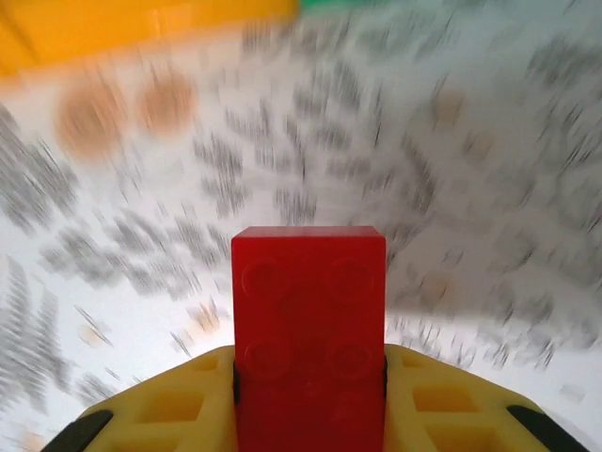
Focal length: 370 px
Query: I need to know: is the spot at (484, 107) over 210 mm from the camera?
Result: No
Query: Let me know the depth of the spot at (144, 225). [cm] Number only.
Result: 16.9
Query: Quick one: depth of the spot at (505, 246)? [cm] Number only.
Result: 13.3
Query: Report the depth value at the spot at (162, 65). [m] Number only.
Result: 0.166
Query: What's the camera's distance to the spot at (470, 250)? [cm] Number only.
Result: 13.5
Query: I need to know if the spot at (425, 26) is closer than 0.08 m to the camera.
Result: No
